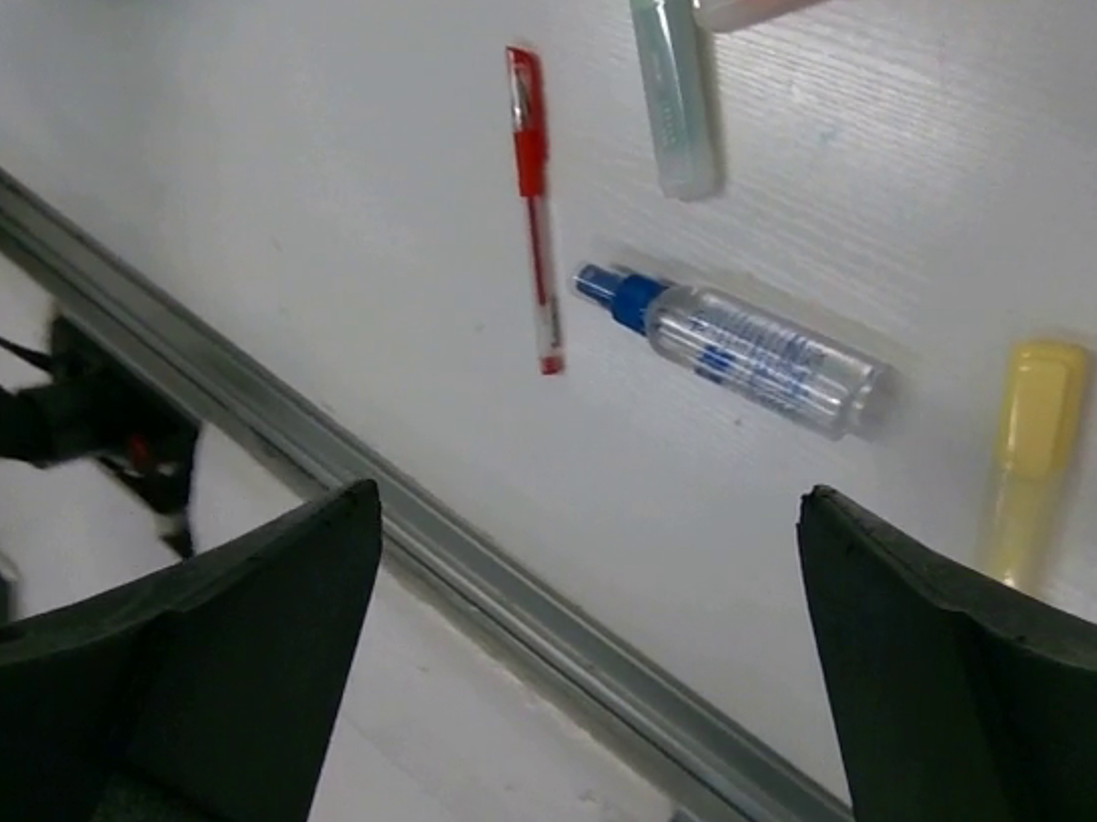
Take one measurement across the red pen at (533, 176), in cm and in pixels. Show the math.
True span ≈ 14.7 cm
Edge pixels: (523, 48), (549, 373)
Span in pixels = √((549 − 523)² + (373 − 48)²) = 326 px
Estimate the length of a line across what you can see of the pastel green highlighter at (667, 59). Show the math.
True span ≈ 2.3 cm
Edge pixels: (642, 64), (699, 54)
Span in pixels = √((699 − 642)² + (64 − 54)²) = 58 px
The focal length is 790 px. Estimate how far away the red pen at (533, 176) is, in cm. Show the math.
Depth = focal length × true span ÷ span in pixels = 790 × 14.7 ÷ 326 = 35.6 cm
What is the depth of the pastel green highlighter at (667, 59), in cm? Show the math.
Depth = focal length × true span ÷ span in pixels = 790 × 2.3 ÷ 58 = 31.3 cm
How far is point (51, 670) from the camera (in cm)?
6.5
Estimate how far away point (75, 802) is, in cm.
6.8
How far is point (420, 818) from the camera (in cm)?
52.9
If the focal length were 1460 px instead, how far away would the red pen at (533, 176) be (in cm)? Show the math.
Depth = focal length × true span ÷ span in pixels = 1460 × 14.7 ÷ 326 = 65.8 cm
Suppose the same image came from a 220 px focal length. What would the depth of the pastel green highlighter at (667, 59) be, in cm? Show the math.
Depth = focal length × true span ÷ span in pixels = 220 × 2.3 ÷ 58 = 8.7 cm
